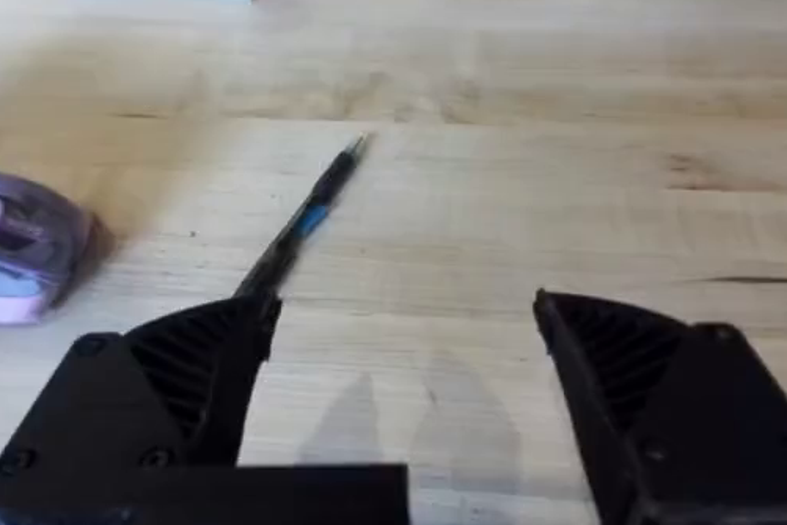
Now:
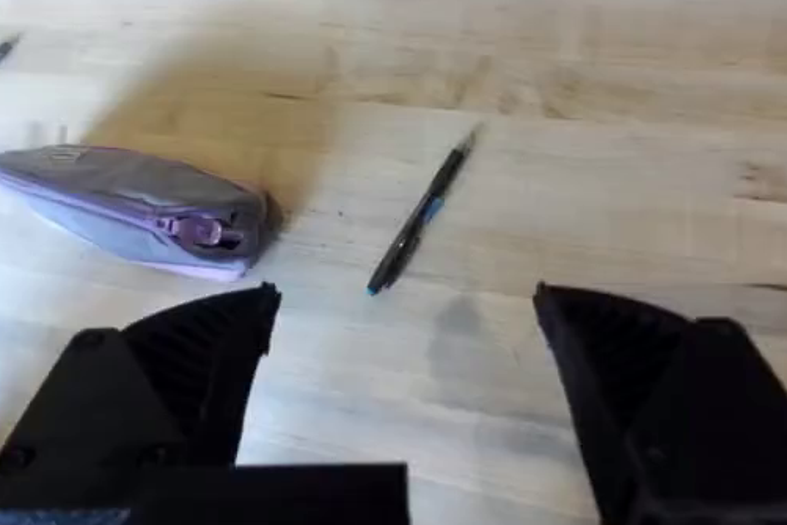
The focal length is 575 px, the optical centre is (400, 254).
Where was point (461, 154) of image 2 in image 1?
[349, 158]
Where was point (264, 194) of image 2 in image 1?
[91, 215]
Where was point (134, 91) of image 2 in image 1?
out of view
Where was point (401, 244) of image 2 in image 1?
[270, 261]
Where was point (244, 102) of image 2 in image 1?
[85, 123]
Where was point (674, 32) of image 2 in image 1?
[570, 47]
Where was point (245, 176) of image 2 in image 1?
[71, 200]
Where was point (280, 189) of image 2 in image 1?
[115, 212]
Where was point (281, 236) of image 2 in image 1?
[108, 266]
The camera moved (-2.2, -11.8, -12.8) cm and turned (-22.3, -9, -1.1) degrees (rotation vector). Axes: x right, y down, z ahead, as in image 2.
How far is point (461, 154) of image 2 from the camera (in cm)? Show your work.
Same point in image 1: (349, 158)
Lens distortion: small
With the camera's turn undone = (349, 158) rotated by (22.3, 9, 1.1) degrees = (444, -103)
Shift in y = -103 - 154 = -257 px
Pixels from centre = -103 - 254 = -357 px
Depth = (focal length * move down - pixels from centre * move ahead) / shift = (575 * (-11.8) - (-357) * (-12.8)) / (-257) = (-6785 - 4569.6) / (-257) = -11354.6 / (-257) = 44.2 cm
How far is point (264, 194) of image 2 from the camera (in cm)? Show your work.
Same point in image 1: (91, 215)
Lens distortion: small
With the camera's turn undone = (91, 215) rotated by (22.3, 9, 1.1) degrees = (177, -23)
Shift in y = -23 - 194 = -217 px
Pixels from centre = -23 - 254 = -277 px
Depth = (focal length * move down - pixels from centre * move ahead) / shift = (575 * (-11.8) - (-277) * (-12.8)) / (-217) = (-6785 - 3545.6) / (-217) = -10330.6 / (-217) = 47.6 cm
